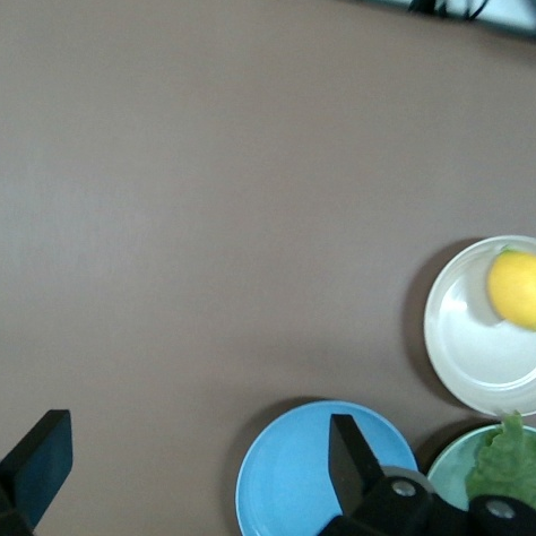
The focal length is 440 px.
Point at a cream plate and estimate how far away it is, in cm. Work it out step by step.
Position in the image: (500, 366)
Edge pixels: (505, 236), (505, 413)
Apparent size = 413 - 236 = 177 px
Physical size ≈ 19.6 cm
Distance = focal length · physical size / apparent size = 440 · 19.6 / 177 = 48.7 cm
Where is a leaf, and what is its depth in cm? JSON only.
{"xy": [512, 467], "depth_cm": 47.3}
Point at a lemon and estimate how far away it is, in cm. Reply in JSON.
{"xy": [525, 286], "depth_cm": 44.2}
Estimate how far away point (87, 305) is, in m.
0.47
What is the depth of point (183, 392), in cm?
47.4
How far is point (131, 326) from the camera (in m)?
0.47
